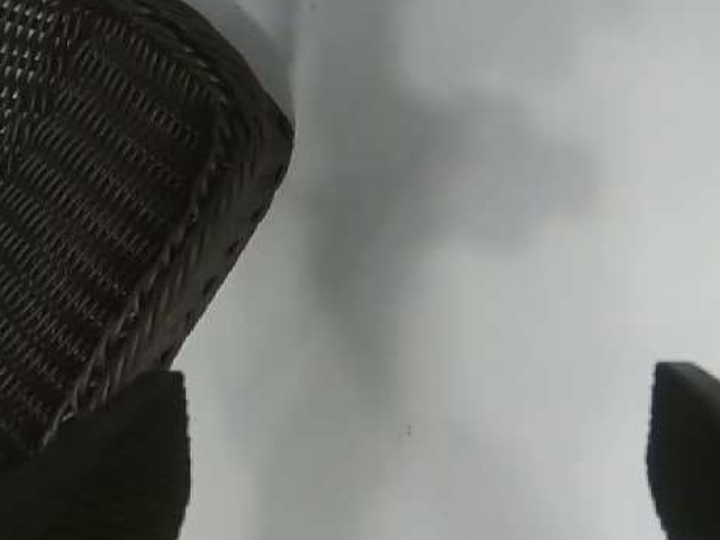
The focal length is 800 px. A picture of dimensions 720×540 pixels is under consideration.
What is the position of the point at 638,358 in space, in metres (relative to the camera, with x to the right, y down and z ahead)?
(0.108, 0.034, 0.309)

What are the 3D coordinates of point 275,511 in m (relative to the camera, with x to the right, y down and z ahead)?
(-0.037, 0.106, 0.365)

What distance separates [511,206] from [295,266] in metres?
0.10

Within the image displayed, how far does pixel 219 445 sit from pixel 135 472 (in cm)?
27.9

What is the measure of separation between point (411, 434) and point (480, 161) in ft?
0.39

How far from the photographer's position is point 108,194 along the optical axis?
1.291ft

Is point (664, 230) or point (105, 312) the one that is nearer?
point (664, 230)

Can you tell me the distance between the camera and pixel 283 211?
1.201 feet

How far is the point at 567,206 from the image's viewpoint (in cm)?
31.9

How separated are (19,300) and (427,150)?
0.22 m

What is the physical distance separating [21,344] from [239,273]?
0.408 feet

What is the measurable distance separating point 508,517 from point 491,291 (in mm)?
91

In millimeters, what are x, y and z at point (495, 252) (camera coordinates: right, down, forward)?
(56, -7, 330)

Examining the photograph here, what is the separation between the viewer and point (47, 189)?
408mm

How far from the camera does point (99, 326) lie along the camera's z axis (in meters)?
0.40

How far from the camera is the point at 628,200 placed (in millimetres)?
310

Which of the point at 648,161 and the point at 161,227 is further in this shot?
the point at 161,227

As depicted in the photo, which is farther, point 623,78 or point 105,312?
point 105,312

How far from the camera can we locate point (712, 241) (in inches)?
11.76

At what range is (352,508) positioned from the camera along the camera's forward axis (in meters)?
0.35

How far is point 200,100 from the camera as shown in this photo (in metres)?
0.37
